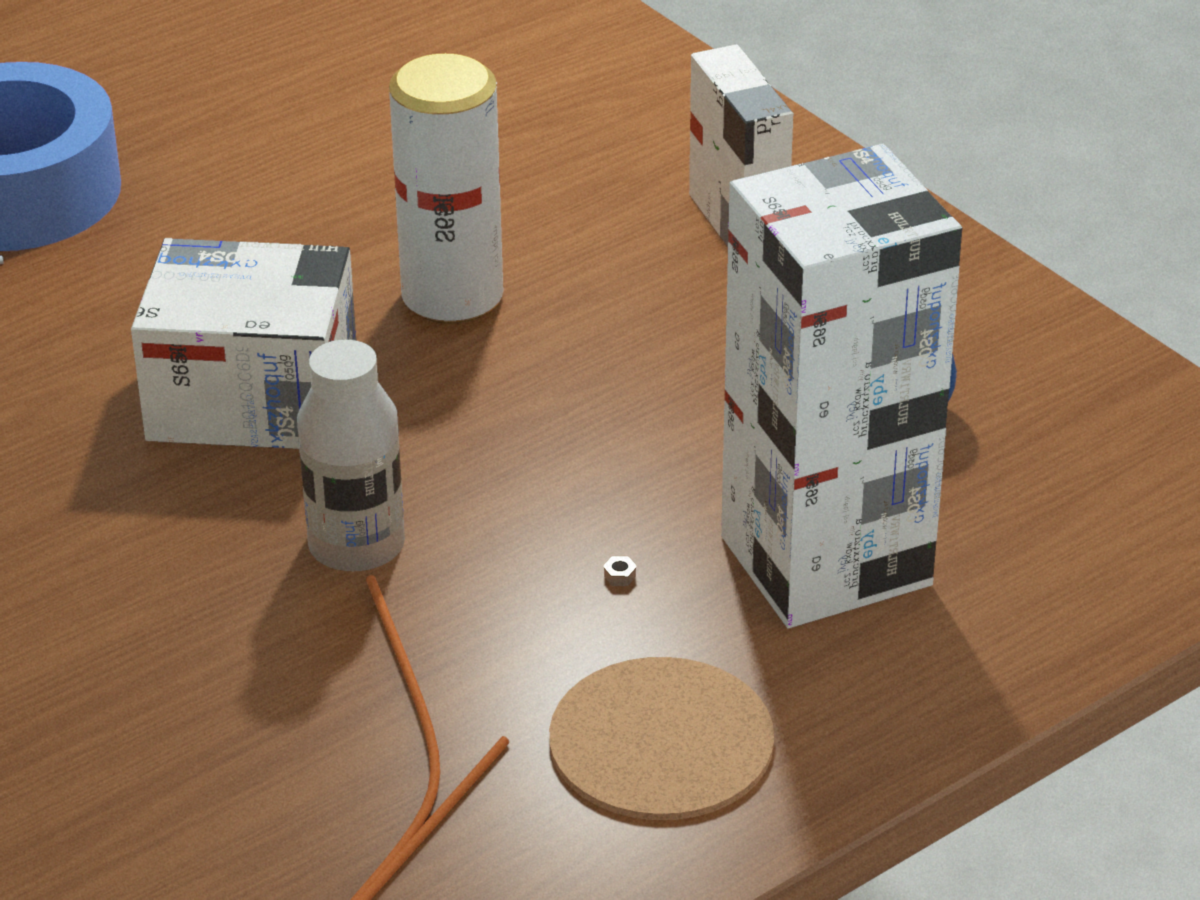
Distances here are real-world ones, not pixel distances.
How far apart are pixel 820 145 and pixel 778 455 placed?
1.321 ft

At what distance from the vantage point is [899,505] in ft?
4.37

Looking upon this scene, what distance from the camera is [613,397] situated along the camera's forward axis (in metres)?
1.49

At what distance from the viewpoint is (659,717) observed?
1.30 metres

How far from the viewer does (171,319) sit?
1421mm

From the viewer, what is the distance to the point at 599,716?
129.9 cm

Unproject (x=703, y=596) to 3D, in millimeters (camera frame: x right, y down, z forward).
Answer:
(48, 67, 1367)

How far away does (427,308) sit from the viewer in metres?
1.53

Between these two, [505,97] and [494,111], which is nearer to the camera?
[494,111]

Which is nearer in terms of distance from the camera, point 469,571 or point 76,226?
point 469,571

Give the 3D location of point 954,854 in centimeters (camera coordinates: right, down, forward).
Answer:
(25.7, 29.3, 215.6)

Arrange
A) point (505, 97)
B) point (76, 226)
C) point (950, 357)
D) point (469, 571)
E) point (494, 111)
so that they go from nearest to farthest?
1. point (950, 357)
2. point (469, 571)
3. point (494, 111)
4. point (76, 226)
5. point (505, 97)

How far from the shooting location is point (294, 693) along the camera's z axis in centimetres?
131.8

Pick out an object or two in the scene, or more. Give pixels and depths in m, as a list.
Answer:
- can (447, 187): 1.478 m
- box (836, 380): 1.269 m

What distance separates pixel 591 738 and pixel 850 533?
5.92 inches

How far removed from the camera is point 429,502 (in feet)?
4.66

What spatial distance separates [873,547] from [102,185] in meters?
0.51

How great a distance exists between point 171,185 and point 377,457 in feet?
1.16
